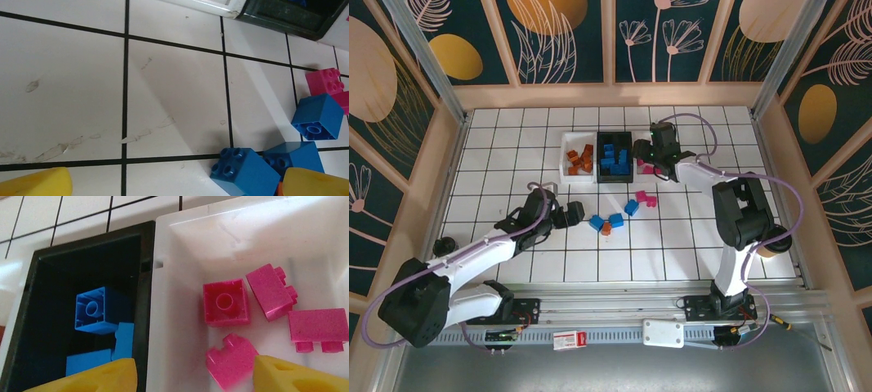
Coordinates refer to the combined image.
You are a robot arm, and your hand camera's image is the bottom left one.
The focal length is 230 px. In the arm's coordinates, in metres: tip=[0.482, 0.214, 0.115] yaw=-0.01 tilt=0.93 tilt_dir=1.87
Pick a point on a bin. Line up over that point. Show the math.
Bin: at (195, 240)
Where the gripper would land: (234, 374)
Gap right in the picture ~ -0.011 m
Gap up in the picture ~ 0.085 m
Picture right, in the arm's axes = (cos(yaw), sin(yaw)) = (cos(-0.01), sin(-0.01)) = (1.000, -0.010)
Picture up, in the arm's axes = (-sin(yaw), cos(yaw)) = (0.010, 1.000)
Move = gap right * picture right + gap up * picture up = -0.011 * (1.000, -0.010) + 0.085 * (0.010, 1.000) = (-0.010, 0.085) m
New position = tip + move = (0.482, 0.214) + (-0.010, 0.085) = (0.472, 0.299) m
Distance to move = sqrt((-0.010)**2 + 0.085**2) = 0.086 m
Lined up before the move (within 0.02 m)? 0.086 >= 0.02, so no
